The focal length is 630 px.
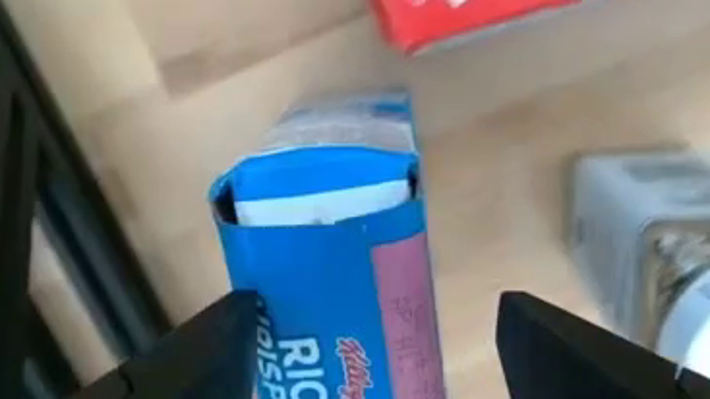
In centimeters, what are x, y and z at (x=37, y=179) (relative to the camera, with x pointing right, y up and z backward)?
(-11.8, 0.8, -22.7)

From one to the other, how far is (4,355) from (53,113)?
0.097m

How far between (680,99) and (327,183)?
0.534 feet

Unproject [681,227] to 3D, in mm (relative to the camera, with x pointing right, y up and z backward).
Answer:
(77, -7, -151)

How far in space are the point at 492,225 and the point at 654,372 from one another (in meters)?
0.165

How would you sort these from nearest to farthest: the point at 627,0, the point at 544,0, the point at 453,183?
1. the point at 544,0
2. the point at 627,0
3. the point at 453,183

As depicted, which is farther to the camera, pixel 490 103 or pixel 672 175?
pixel 490 103

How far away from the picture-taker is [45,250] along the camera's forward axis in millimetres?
256

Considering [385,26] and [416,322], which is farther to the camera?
[385,26]

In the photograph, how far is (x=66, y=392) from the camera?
0.267 m

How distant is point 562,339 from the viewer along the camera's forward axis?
3.33 inches

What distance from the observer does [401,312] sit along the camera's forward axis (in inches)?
4.37

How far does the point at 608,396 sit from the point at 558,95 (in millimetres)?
164

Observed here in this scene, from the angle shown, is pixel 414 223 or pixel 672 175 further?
pixel 672 175

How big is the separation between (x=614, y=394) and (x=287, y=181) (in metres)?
0.061

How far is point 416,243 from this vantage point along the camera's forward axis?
0.110 m

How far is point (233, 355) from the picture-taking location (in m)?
0.088

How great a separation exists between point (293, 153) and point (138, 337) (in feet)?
0.562

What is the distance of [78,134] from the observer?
24.1 centimetres

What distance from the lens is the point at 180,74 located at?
23.0 cm

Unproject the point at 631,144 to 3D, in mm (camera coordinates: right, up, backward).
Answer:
(97, 19, -224)

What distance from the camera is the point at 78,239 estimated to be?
0.239 m

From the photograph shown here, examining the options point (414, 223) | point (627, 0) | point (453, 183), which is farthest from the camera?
point (453, 183)
